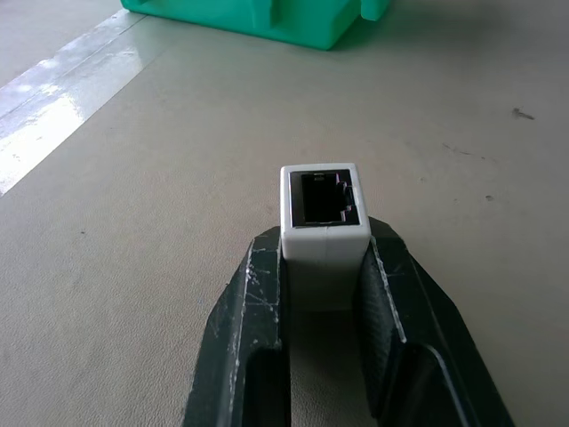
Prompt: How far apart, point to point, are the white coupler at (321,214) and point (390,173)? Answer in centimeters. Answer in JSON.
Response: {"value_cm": 5.2}

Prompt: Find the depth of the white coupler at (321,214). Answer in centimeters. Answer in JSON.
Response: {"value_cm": 8.8}

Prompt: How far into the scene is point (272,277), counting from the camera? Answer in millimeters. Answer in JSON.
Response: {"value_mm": 68}

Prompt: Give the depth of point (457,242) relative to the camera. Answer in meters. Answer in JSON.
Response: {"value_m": 0.108}

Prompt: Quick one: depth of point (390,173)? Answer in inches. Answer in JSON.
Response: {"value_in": 5.0}

